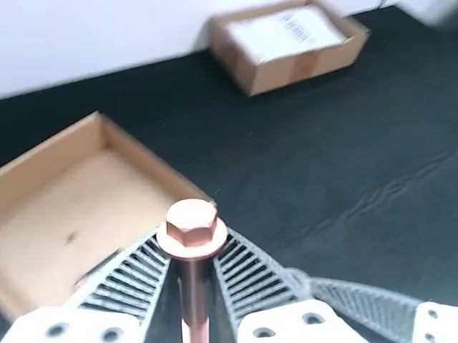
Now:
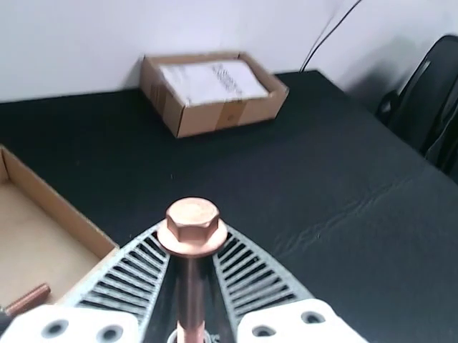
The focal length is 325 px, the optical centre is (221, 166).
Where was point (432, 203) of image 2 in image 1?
out of view
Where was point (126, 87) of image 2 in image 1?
[196, 49]
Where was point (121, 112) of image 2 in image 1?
[194, 76]
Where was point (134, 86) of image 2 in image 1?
[205, 47]
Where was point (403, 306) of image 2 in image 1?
out of view
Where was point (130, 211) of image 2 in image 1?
[213, 170]
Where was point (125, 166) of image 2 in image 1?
[204, 129]
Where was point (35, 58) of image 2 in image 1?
[114, 32]
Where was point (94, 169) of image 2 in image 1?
[176, 133]
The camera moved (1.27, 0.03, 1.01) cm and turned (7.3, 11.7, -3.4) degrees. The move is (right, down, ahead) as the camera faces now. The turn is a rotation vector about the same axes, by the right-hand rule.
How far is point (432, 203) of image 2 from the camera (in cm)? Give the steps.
Same point in image 1: out of view, so can't triangulate
Estimated depth ≈ 58.4 cm
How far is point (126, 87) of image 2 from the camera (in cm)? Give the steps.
Same point in image 1: (196, 49)
Lens distortion: small
With the camera's turn undone = (196, 49) rotated by (-7.3, -11.7, 3.4) degrees = (135, 88)
Disparity in x = 135 − 126 = 9 px, too small to triangulate
Estimated depth ≈ 56.8 cm
